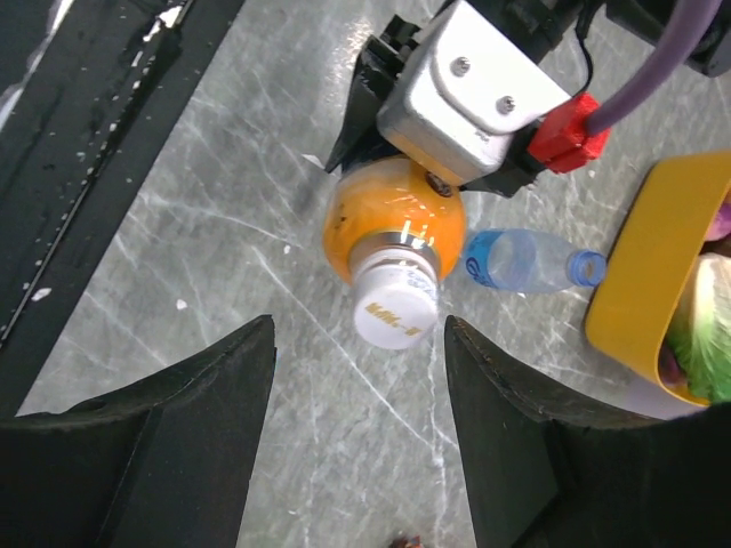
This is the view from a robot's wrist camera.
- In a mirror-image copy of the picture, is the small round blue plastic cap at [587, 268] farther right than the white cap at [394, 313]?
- No.
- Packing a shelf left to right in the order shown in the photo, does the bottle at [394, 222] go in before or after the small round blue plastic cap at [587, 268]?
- Before.
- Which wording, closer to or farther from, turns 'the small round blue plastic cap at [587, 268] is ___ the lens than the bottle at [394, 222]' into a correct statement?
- Farther from.
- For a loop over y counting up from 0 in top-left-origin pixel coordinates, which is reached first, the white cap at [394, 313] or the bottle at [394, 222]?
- The bottle.
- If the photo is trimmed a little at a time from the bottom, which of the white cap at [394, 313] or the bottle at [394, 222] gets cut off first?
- The white cap.
